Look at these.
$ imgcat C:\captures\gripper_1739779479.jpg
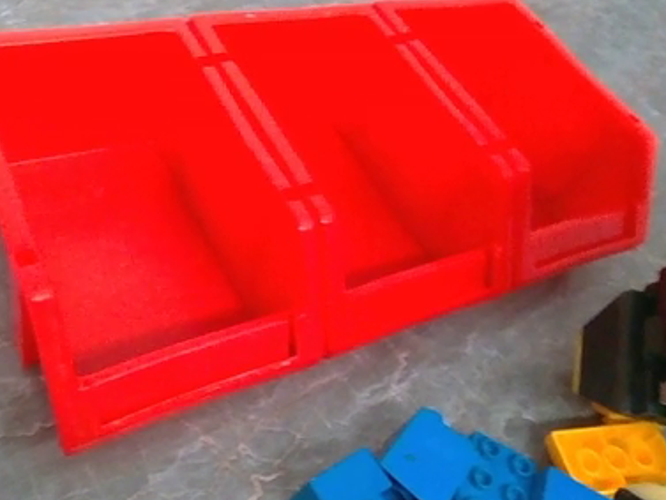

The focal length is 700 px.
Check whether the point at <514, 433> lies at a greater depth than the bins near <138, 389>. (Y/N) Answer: Y.
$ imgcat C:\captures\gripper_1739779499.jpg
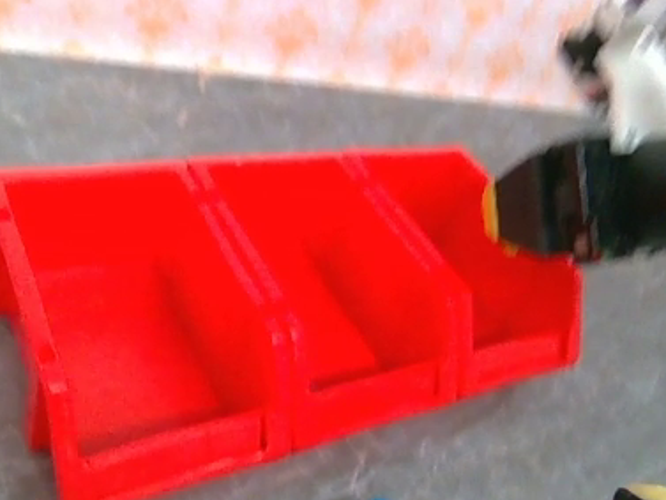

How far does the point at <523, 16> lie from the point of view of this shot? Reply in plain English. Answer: Close to 82.0 cm.
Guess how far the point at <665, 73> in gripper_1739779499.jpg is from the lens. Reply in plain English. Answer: Its depth is about 37.6 cm.
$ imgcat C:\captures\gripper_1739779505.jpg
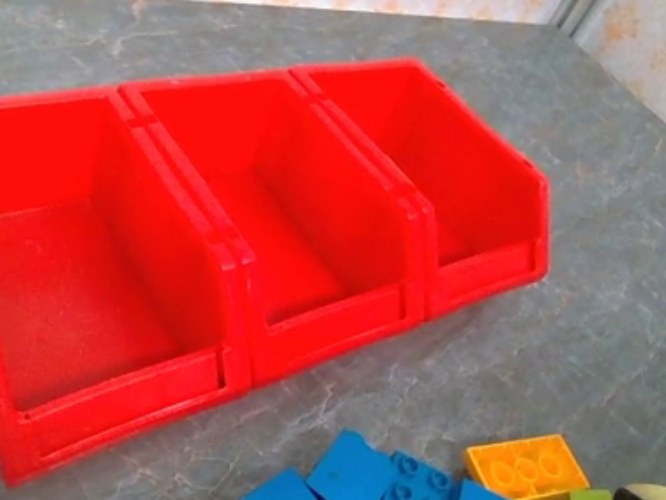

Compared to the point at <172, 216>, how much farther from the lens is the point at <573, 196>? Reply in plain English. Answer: Roughly 29.3 cm.
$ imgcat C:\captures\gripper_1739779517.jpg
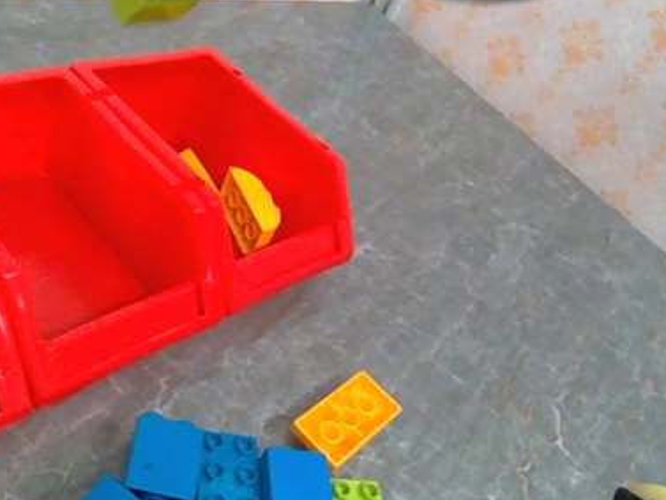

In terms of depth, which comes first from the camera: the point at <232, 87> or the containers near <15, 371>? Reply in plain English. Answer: Closer: the containers near <15, 371>
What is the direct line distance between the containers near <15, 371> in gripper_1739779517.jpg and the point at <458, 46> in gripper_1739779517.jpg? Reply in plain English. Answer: About 76.5 cm.
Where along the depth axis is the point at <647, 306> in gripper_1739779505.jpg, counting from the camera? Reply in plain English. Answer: 55.3 cm.
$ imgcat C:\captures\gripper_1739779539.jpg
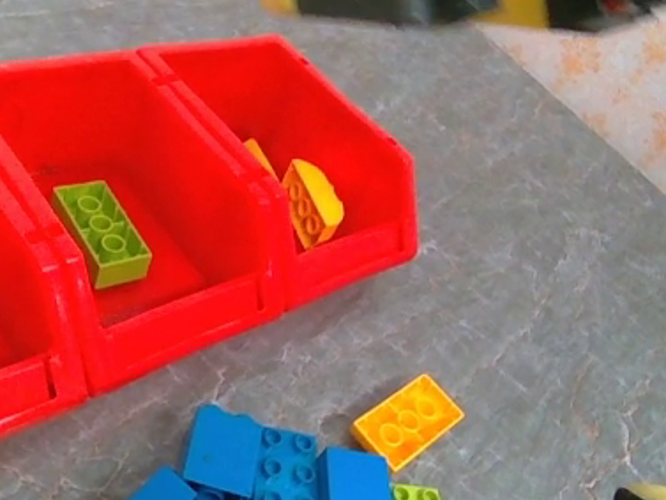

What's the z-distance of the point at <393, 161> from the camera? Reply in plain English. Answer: It's roughly 45.1 cm from the lens.
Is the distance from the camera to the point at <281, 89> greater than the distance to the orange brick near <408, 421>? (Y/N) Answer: Y.
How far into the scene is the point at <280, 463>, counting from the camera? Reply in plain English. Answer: I'd estimate 32.3 cm.
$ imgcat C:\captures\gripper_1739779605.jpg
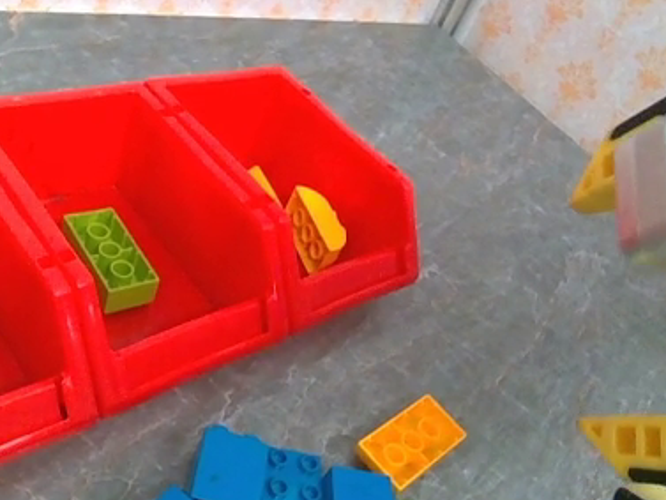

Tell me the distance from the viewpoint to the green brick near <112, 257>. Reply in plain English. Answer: Approximately 38.3 cm.
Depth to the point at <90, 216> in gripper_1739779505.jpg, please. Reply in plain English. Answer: Roughly 40.5 cm.
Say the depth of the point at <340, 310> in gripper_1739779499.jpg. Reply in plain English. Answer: 48.3 cm or so.
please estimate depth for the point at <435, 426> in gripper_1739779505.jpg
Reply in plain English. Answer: It's about 39.7 cm away.
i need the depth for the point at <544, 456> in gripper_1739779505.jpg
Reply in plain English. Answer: 38.2 cm or so.
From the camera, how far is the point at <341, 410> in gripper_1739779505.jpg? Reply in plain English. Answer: 38.1 cm from the camera.
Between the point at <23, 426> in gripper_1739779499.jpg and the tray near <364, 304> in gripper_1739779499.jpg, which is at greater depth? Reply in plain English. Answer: My answer is the tray near <364, 304> in gripper_1739779499.jpg.
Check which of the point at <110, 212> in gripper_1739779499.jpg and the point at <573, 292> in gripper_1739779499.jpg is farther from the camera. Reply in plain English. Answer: My answer is the point at <573, 292> in gripper_1739779499.jpg.
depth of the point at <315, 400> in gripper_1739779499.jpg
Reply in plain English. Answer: Close to 36.7 cm.
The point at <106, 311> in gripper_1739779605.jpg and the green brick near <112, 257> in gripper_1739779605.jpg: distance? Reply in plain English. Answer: About 3.1 cm apart.
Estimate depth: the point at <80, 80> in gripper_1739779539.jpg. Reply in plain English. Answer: Somewhere near 38.9 cm.
